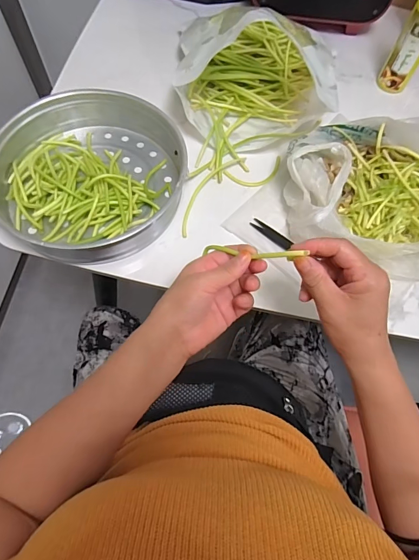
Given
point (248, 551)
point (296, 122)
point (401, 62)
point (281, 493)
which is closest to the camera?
point (248, 551)

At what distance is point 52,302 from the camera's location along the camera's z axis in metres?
1.218

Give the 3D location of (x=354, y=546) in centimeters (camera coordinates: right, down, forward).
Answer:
(8.9, 16.3, 22.1)

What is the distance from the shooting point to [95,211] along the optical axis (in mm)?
484

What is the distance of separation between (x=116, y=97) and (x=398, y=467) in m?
0.561

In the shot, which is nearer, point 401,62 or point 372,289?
point 372,289

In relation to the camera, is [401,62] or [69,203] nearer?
[69,203]

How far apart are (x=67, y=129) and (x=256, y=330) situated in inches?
19.29

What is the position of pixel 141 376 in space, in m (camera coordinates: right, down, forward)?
(-0.060, 0.085, 0.316)

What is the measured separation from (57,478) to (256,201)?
16.17 inches

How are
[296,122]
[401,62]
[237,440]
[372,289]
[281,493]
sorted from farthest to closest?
[401,62], [296,122], [237,440], [372,289], [281,493]

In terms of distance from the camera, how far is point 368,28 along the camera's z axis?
2.338ft

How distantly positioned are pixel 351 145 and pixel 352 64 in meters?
0.278

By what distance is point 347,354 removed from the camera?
0.316m

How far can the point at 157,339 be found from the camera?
0.315m

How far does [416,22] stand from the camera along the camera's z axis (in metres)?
0.544

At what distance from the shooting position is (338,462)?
0.477 meters

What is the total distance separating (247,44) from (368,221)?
0.360 m

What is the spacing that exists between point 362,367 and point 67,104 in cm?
52.4

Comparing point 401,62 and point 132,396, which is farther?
point 401,62

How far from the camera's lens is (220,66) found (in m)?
0.580

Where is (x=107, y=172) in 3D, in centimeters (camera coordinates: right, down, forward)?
(-14.6, -15.5, 51.1)

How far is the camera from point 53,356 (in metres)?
1.159
